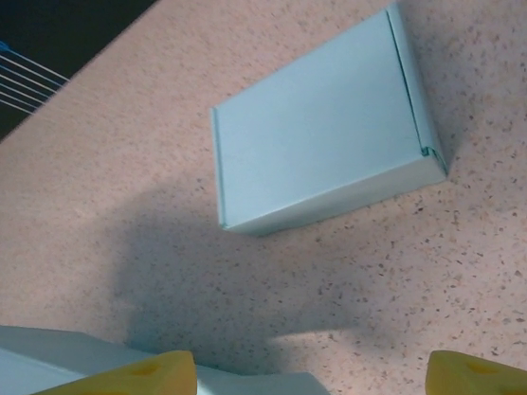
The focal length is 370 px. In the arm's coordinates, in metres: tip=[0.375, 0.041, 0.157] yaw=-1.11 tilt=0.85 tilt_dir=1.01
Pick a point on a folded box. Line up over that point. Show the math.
Folded box: pixel (318, 133)
Where the gripper would land: (440, 340)
Offset right in the image ≈ -0.051 m
Offset up in the image ≈ 0.126 m
Image right, in the arm's axes = (cos(yaw), sin(yaw)) = (cos(-1.11), sin(-1.11)) = (0.445, -0.896)
Image up, in the arm's axes = (-sin(yaw), cos(yaw)) = (0.896, 0.445)
Move = offset right × image right + offset up × image up = -0.051 × (0.445, -0.896) + 0.126 × (0.896, 0.445) = (0.090, 0.102) m
Target = tip + move = (0.375, 0.041) + (0.090, 0.102) = (0.465, 0.143) m
Length of the move = √(0.090² + 0.102²) = 0.136 m
Lined up before the move (within 0.02 m)? 0.136 ≥ 0.02, so no
